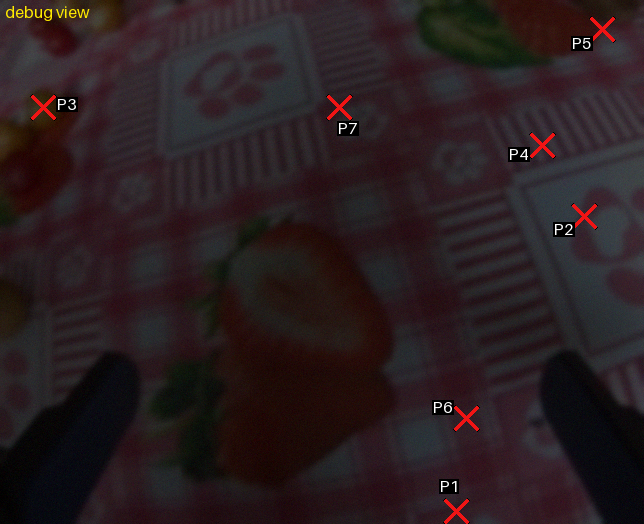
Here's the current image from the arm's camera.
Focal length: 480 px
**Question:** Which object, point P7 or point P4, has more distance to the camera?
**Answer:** Looks like point P7.

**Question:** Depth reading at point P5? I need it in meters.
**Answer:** Its depth is about 0.169 meters.

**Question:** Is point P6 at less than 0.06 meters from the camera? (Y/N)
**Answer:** N.

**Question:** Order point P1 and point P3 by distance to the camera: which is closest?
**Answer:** point P1

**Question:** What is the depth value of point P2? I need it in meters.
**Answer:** Around 0.142 meters.

